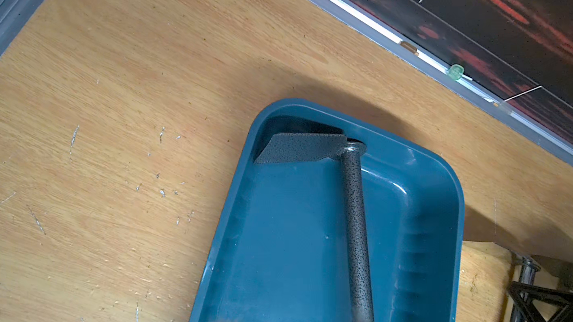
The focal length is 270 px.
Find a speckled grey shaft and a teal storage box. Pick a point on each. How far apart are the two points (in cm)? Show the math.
Speckled grey shaft: at (355, 235), depth ≈ 29.6 cm
Teal storage box: at (282, 256), depth ≈ 31.4 cm
Difference in the image plane ≈ 8.3 cm
Depth difference = 31.4 - 29.6 = 1.8 cm
Straight-line distance = sqrt(difference in the image plane^2 + depth difference^2) = sqrt(8.3^2 + 1.8^2) = 8.5 cm
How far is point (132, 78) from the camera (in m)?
0.311
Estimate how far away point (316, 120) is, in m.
0.286
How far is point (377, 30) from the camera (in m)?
0.408
